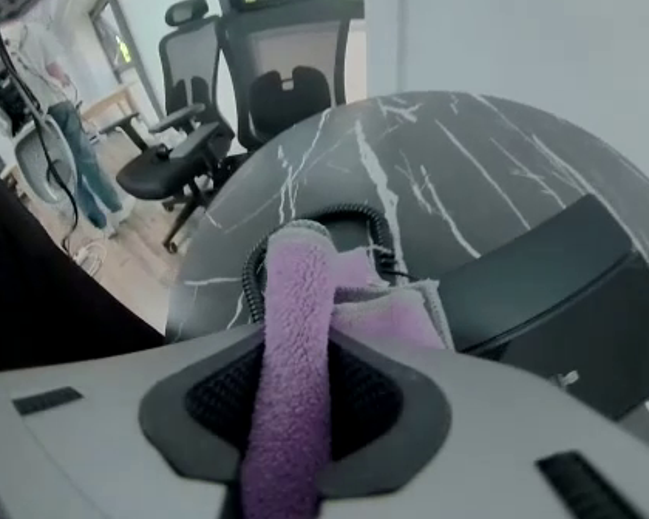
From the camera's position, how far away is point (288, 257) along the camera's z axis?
0.331 feet

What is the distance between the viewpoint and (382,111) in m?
0.385

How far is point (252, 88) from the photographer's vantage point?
721 millimetres

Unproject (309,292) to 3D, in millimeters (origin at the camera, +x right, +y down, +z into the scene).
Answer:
(-6, 14, 99)

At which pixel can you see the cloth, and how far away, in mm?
(295, 280), 99 mm

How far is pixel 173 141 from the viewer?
0.868 m

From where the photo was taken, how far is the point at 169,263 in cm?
112.6

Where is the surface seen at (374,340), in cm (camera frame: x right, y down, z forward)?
(2.0, 3.2, 9.3)

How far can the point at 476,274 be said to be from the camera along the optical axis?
0.135m

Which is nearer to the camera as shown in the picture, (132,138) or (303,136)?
(303,136)

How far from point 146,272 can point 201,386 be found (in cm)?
140.8

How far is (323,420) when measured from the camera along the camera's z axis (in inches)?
3.56

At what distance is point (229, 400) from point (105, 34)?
3.706 m

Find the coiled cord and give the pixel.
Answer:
(374, 218)

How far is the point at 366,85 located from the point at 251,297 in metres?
0.841

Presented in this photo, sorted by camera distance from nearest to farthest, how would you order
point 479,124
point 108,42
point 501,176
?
1. point 501,176
2. point 479,124
3. point 108,42

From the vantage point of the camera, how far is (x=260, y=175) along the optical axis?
307mm

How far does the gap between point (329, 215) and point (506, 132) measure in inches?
14.19

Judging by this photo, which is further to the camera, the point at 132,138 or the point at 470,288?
the point at 132,138
